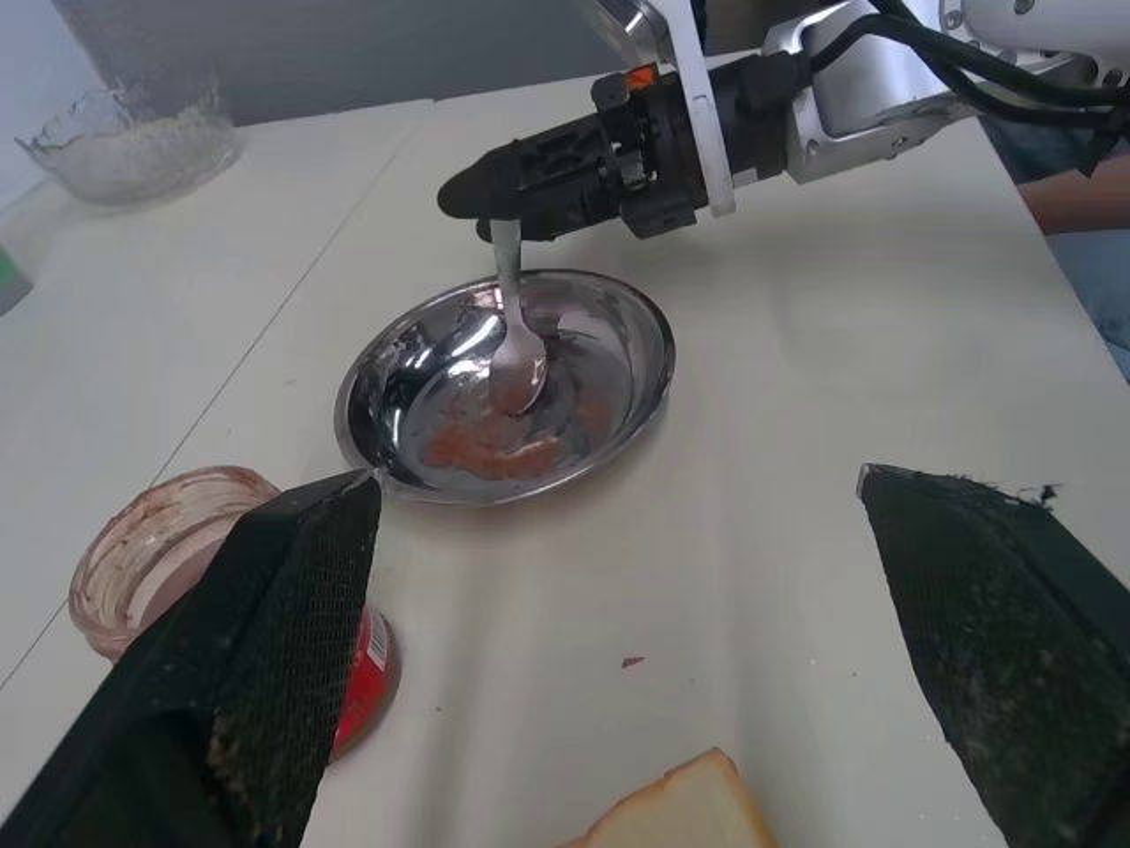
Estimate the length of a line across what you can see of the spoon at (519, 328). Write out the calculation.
True span ≈ 7.7 cm
Endpoints: (519, 225), (519, 414)
Apparent span = 414 - 225 = 189 px
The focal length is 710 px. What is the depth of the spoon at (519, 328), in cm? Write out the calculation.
Distance from the camera = focal length * true span / apparent span = 710 * 7.7 / 189 = 28.9 cm
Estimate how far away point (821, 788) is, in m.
0.17
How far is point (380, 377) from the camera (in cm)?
29.6
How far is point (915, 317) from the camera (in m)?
0.29
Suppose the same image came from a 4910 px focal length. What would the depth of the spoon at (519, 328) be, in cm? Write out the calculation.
Distance from the camera = focal length * true span / apparent span = 4910 * 7.7 / 189 = 200.0 cm
